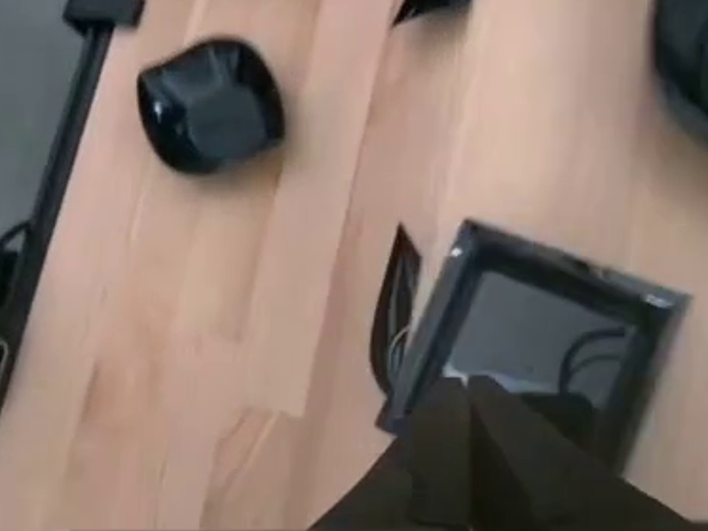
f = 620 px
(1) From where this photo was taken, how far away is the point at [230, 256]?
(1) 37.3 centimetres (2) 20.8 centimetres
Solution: (1)
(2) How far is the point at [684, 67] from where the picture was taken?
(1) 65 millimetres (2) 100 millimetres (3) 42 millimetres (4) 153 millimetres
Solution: (4)
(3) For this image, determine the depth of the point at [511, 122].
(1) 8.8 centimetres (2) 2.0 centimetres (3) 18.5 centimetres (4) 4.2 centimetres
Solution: (3)
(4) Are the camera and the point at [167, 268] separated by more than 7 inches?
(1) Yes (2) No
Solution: (1)
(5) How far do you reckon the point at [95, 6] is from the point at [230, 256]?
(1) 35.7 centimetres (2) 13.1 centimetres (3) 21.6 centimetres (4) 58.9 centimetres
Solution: (3)
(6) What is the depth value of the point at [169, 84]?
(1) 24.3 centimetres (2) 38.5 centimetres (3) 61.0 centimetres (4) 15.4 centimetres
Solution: (2)
